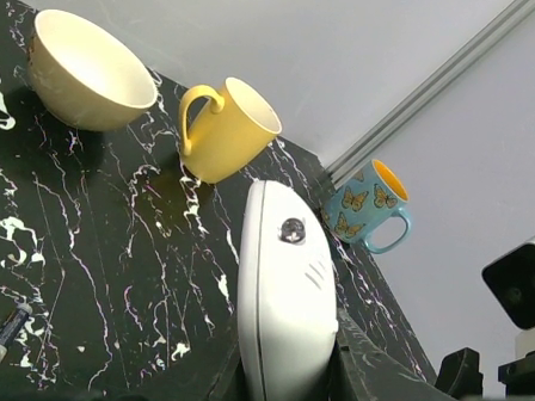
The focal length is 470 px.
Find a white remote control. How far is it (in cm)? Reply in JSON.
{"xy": [284, 315], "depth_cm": 8.5}
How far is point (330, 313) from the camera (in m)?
0.094
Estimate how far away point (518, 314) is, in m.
0.258
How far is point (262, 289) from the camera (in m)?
0.085
